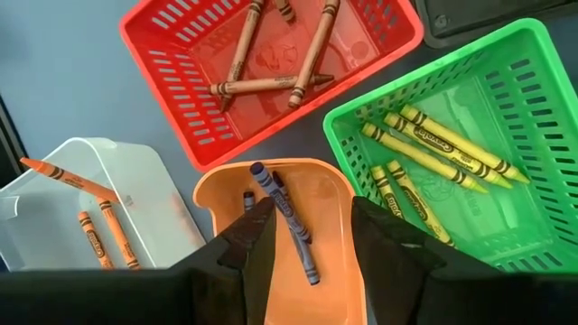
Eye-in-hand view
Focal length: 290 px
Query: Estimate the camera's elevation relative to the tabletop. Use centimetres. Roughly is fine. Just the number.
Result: 22
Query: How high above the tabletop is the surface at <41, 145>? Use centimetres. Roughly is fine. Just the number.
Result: 0
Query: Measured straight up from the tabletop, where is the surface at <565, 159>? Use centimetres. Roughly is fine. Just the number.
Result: 4
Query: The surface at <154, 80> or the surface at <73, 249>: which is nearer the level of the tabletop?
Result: surface at <73, 249>
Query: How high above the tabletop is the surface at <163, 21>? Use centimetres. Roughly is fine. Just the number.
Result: 4
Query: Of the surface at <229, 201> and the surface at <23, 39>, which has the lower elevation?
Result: surface at <23, 39>
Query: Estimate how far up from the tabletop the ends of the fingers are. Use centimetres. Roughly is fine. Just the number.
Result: 12
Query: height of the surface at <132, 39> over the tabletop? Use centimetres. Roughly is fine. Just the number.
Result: 6
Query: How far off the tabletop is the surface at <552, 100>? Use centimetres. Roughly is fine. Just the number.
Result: 5
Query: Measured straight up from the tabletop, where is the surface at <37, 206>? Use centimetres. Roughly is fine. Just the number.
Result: 4
